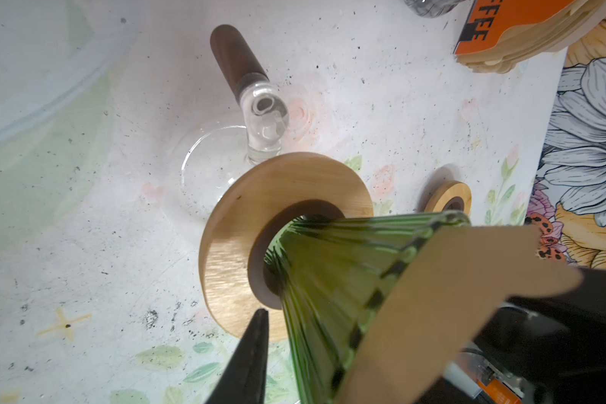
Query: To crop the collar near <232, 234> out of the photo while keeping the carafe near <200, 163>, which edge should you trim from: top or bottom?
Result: Bottom.
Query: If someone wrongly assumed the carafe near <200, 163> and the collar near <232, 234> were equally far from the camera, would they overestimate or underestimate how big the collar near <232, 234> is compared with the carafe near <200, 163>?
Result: Overestimate.
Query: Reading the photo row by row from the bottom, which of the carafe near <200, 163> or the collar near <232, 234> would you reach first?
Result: The collar.
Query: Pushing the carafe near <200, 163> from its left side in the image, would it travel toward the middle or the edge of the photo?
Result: The middle.
